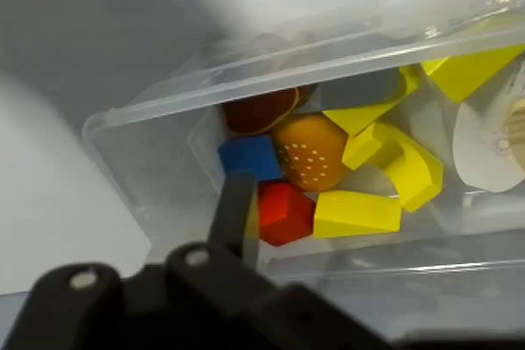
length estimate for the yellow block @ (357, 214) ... 5.7cm.
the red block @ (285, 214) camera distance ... 40.8cm.
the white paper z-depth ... 41.7cm.
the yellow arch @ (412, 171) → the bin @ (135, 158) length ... 17.1cm.
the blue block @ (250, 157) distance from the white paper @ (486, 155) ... 15.4cm.
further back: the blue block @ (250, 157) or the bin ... The blue block.
